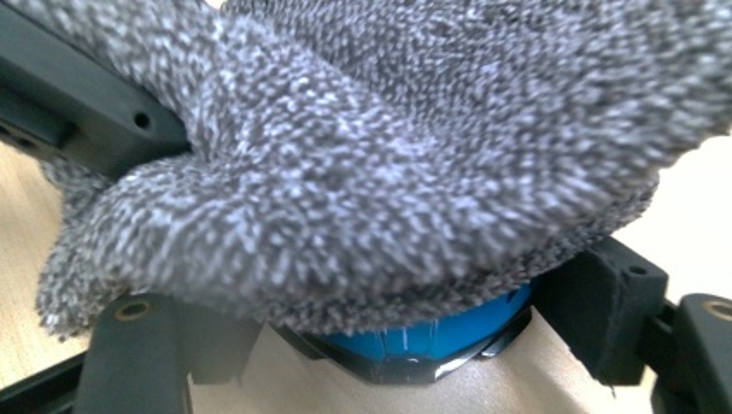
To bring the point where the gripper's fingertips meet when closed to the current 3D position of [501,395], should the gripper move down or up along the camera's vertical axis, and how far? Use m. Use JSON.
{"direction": "down", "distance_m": 0.040}

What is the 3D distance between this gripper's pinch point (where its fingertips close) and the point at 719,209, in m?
0.103

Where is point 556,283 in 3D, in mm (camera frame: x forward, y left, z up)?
(78, -40, -16)

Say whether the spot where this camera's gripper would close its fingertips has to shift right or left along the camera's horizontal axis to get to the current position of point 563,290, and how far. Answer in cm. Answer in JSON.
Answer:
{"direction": "right", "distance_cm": 3.1}

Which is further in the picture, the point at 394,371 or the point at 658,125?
the point at 394,371

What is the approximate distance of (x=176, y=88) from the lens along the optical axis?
0.205 feet

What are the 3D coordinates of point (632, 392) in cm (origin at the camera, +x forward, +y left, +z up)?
(8.3, -6.0, -4.2)

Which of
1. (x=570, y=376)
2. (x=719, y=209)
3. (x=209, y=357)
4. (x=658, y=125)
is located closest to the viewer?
(x=658, y=125)

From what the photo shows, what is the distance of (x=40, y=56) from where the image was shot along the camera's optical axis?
0.173 feet

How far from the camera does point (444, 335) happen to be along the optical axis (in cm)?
7.2

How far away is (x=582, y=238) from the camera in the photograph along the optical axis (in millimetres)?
71

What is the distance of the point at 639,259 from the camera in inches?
2.56

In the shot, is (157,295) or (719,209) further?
(719,209)

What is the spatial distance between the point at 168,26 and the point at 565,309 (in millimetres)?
90

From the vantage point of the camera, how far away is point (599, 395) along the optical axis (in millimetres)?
83

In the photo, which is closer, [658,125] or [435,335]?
[658,125]

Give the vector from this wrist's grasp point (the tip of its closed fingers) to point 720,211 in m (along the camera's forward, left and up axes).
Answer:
(0.004, -0.103, 0.005)

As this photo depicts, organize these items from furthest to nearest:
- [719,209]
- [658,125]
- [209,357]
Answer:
[719,209]
[209,357]
[658,125]

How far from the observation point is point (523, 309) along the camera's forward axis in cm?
7.9

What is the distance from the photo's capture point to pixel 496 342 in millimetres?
83

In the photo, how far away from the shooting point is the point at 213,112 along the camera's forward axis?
0.207 feet

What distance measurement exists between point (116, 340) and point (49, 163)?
0.045 metres

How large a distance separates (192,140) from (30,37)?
2.5 centimetres

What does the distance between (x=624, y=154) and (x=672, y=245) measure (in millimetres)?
83

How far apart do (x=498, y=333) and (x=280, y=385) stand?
5.1cm

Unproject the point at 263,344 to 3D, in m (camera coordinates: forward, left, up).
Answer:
(0.091, 0.025, -0.033)

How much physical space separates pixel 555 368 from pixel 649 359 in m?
0.031
